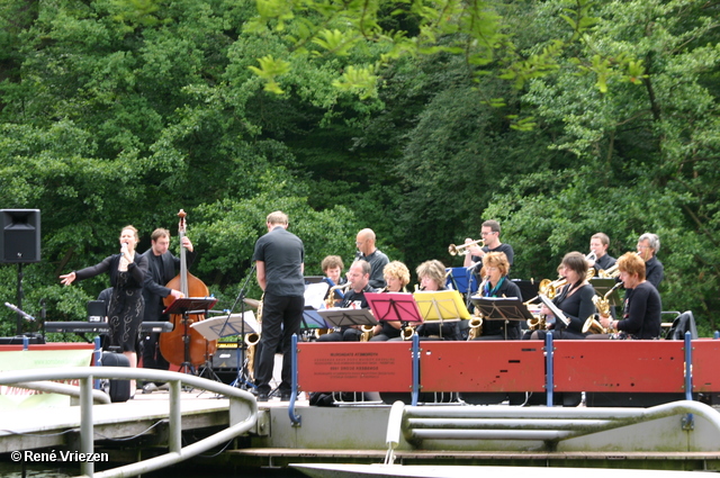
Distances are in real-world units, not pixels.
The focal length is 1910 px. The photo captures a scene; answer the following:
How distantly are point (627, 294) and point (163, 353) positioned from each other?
7.17m

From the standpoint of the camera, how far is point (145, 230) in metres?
45.5

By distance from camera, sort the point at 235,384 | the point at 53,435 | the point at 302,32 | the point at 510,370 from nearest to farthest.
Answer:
the point at 302,32 → the point at 53,435 → the point at 510,370 → the point at 235,384

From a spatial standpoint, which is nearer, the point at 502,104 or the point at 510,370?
the point at 502,104

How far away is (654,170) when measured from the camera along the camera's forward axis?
36531 mm

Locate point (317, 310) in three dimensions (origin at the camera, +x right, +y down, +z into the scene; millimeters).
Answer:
(-415, 708, 18750)

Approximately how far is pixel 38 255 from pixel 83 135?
21695 millimetres

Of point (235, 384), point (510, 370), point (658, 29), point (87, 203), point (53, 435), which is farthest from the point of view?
point (87, 203)

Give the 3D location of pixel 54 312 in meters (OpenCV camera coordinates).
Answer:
(-6.77, 1.62, 42.25)

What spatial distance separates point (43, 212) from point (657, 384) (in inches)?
1193

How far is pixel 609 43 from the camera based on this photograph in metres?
33.0

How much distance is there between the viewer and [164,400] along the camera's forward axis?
19.3 meters

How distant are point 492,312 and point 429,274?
39.5 inches

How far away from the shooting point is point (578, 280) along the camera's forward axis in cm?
1730

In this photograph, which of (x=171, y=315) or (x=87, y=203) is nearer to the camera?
(x=171, y=315)

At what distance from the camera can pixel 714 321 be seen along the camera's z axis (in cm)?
3653

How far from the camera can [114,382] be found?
18.3 meters

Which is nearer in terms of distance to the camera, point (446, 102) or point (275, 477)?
point (275, 477)

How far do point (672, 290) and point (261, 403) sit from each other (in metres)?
17.1

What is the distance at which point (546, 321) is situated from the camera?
63.3ft

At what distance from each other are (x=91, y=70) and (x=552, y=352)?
30.9 meters

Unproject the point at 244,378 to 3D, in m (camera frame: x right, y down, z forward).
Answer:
(-1.25, 1.51, 20.67)

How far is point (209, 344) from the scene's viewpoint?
75.4 ft
